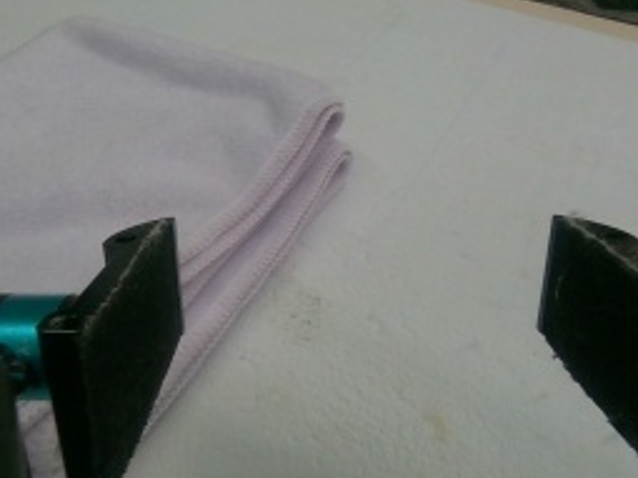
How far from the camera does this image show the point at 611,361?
84mm

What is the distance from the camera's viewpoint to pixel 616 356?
3.27 inches

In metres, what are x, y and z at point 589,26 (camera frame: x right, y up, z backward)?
(0.186, 0.147, -0.376)

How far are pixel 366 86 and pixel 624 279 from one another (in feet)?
0.79

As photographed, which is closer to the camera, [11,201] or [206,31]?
[11,201]

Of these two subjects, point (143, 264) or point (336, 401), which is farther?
point (336, 401)

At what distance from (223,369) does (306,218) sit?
0.07 m

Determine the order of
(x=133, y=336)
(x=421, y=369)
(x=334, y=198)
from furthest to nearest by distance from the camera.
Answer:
(x=334, y=198)
(x=421, y=369)
(x=133, y=336)

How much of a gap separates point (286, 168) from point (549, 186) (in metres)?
0.12

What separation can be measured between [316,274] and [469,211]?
0.07m

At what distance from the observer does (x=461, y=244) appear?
222 millimetres

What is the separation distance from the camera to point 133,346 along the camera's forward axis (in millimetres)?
84

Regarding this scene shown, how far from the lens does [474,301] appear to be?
0.20 metres

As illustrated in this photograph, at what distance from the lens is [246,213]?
20.6cm

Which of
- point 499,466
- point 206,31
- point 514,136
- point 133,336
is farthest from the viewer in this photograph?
point 206,31

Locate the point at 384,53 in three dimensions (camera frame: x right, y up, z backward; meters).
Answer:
(0.039, 0.112, -0.327)

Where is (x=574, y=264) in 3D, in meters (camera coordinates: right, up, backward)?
(0.043, -0.004, -0.092)

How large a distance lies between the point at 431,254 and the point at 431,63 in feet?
0.50

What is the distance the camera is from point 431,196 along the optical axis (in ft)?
0.79

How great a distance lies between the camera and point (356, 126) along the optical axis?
0.28 metres

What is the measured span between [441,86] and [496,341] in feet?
0.54

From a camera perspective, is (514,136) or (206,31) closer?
(514,136)

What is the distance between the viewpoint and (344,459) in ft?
0.53
